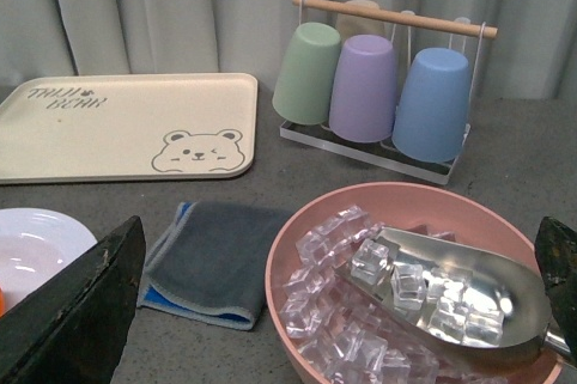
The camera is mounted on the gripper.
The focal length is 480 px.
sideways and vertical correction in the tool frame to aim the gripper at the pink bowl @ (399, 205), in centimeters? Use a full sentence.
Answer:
The in-plane displacement from the gripper axis to the pink bowl @ (399, 205) amounts to 8.4 cm to the right and 19.8 cm down.
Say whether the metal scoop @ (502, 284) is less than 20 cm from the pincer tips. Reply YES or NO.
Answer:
NO
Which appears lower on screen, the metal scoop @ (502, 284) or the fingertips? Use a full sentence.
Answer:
In the picture, the metal scoop @ (502, 284) appears lower than the fingertips.
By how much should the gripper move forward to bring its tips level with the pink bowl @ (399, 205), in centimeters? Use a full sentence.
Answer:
Moving straight along its axis, the tool tip reaches the level of the pink bowl @ (399, 205) after 24.4 cm.
